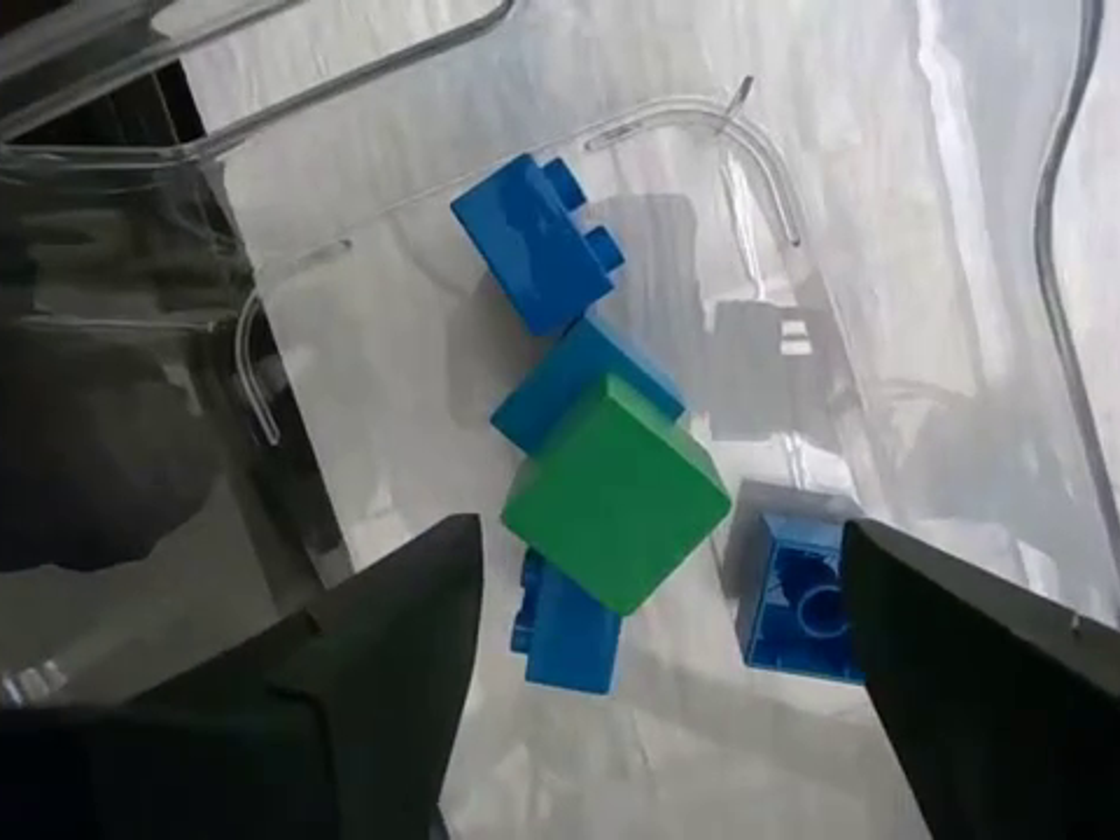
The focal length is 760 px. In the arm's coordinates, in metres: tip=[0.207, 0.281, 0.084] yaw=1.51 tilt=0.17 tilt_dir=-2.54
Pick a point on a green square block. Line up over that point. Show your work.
Green square block: at (617, 502)
Spot straight below the gripper: (678, 476)
Error right in the image ≈ -0.012 m
Error up in the image ≈ -0.006 m
Image right, in the arm's axes = (cos(yaw), sin(yaw)) = (cos(1.51), sin(1.51)) = (0.061, 0.998)
Image up, in the arm's axes = (-sin(yaw), cos(yaw)) = (-0.998, 0.061)
Move = error right × image right + error up × image up = -0.012 × (0.061, 0.998) + (-0.006) × (-0.998, 0.061) = (0.005, -0.012) m
New position = tip + move = (0.207, 0.281) + (0.005, -0.012) = (0.212, 0.269) m
Length of the move = √(0.005² + (-0.012)²) = 0.013 m
Lined up before the move (within 0.02 m)? 0.013 < 0.02, so yes
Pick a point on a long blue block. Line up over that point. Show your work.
Long blue block: at (565, 628)
Spot straight below the gripper: (678, 476)
Error right in the image ≈ -0.025 m
Error up in the image ≈ -0.045 m
Image right, in the arm's axes = (cos(yaw), sin(yaw)) = (cos(1.51), sin(1.51)) = (0.061, 0.998)
Image up, in the arm's axes = (-sin(yaw), cos(yaw)) = (-0.998, 0.061)
Move = error right × image right + error up × image up = -0.025 × (0.061, 0.998) + (-0.045) × (-0.998, 0.061) = (0.043, -0.028) m
New position = tip + move = (0.207, 0.281) + (0.043, -0.028) = (0.250, 0.253) m
Length of the move = √(0.043² + (-0.028)²) = 0.051 m
Lined up before the move (within 0.02 m)? 0.051 ≥ 0.02, so no
